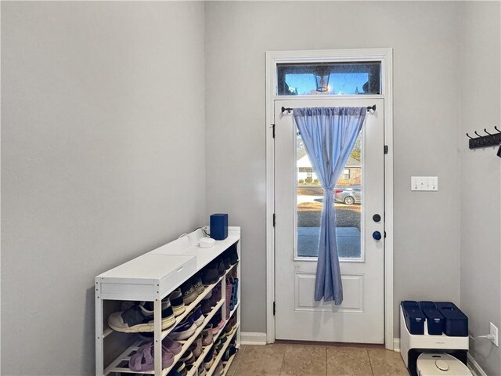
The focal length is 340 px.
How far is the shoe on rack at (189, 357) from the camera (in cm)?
171.6
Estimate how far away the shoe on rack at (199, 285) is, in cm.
181.2
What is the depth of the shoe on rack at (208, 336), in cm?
195.1
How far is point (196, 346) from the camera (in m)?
1.81
